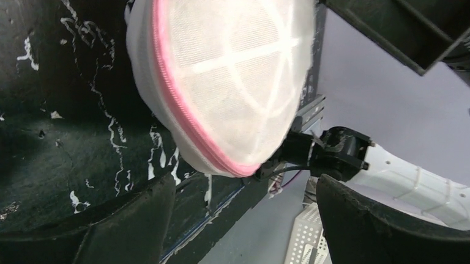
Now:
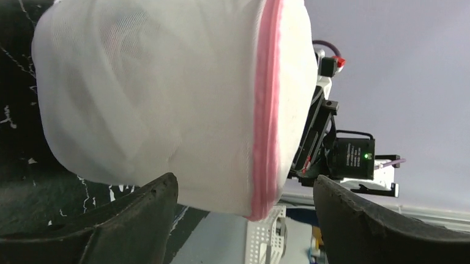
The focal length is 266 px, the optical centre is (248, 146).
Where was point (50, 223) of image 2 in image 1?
[73, 194]
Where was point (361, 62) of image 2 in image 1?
out of view
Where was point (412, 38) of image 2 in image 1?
out of view
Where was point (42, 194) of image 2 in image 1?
[66, 158]
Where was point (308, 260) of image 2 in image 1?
out of view
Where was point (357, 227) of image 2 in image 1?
on the gripper
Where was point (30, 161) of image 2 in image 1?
[54, 115]
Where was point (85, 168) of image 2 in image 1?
moved
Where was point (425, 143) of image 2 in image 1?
out of view
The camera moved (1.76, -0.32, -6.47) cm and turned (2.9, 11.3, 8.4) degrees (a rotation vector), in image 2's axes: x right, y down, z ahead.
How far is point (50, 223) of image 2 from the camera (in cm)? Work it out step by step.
Match in image 1: (73, 194)
Lens distortion: small
Without the rotation = (73, 194) rotated by (-2.9, -11.3, -8.4) degrees = (-5, 252)
Disparity in x = -5 - 50 = -55 px
Pixels from centre = -5 - 248 = -253 px
Depth = (focal length * move right - pixels from centre * move ahead) / disparity = (266 * 1.76 - (-253) * (-6.47)) / (-55) = (468.16 - 1636.91) / (-55) = -1168.75 / (-55) = 21.2 cm
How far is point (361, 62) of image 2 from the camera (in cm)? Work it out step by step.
Match in image 1: out of view, so can't triangulate
Depth: about 68.9 cm
